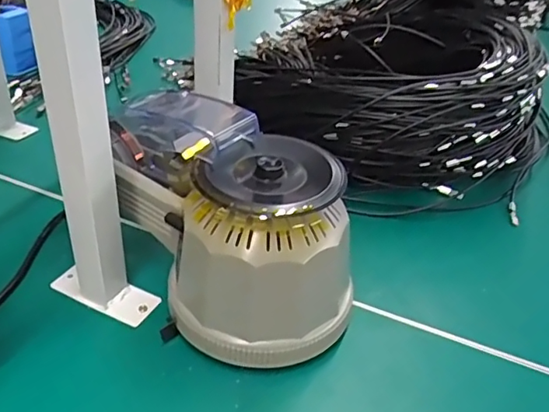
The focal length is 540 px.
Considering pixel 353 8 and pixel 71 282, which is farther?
pixel 353 8

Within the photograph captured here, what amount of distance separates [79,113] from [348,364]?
11.31 inches

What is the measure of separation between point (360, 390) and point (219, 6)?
14.17 inches

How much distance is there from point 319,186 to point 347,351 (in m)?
0.15

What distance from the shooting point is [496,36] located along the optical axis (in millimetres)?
753

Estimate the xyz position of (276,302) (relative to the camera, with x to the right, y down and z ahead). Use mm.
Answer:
(1, 72, 408)

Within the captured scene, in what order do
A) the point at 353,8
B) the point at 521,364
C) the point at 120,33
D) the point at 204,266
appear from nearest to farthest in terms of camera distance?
the point at 204,266 → the point at 521,364 → the point at 120,33 → the point at 353,8

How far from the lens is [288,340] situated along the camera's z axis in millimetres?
430

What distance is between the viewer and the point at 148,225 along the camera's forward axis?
49.5 cm

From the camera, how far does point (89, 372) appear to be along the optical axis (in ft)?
1.42

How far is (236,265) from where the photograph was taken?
15.61 inches

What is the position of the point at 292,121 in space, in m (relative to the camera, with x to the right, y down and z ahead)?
(0.023, -0.108, 0.697)

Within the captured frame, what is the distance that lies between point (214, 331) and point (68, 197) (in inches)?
6.17

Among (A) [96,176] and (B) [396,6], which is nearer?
(A) [96,176]

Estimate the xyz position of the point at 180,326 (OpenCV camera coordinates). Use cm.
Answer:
(-8.0, 10.1, 45.8)

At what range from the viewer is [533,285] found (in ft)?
2.01

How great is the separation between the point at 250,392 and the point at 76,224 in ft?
0.63

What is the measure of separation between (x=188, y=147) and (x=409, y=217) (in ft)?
1.00

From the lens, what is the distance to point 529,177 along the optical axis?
28.82 inches

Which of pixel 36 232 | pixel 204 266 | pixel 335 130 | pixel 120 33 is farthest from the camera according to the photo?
pixel 120 33

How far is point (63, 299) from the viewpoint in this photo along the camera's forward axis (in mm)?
489

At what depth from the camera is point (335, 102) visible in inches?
24.71

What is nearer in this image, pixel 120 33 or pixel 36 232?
pixel 36 232
